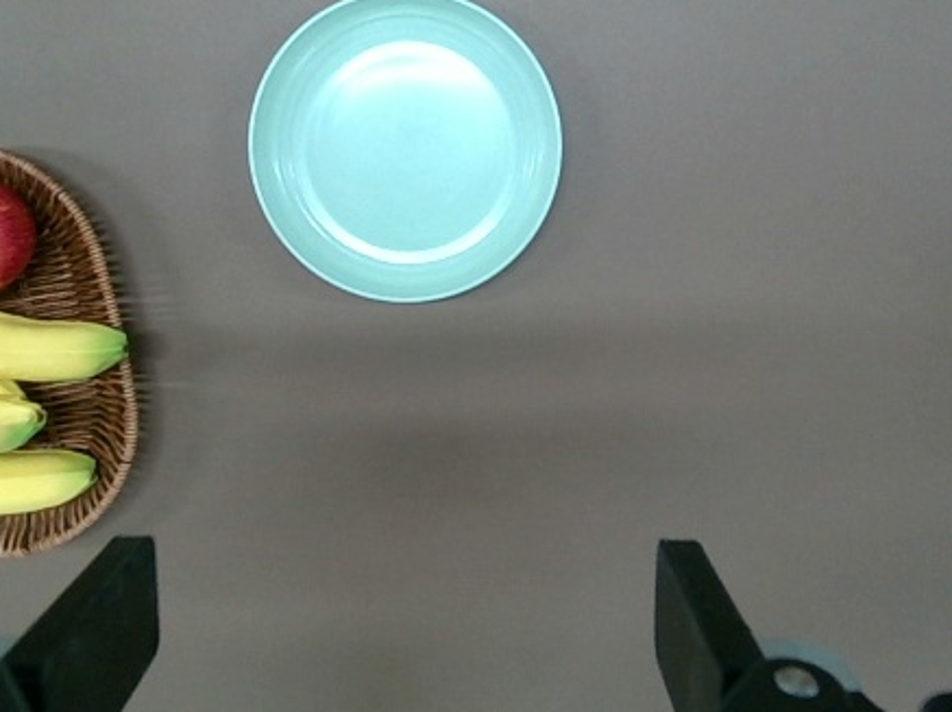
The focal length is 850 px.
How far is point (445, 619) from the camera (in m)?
0.593
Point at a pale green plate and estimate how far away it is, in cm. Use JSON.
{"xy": [406, 144], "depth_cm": 55.1}
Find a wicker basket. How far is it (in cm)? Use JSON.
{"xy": [86, 425], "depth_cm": 56.9}
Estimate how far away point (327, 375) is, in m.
0.576
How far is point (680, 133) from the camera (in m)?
0.550
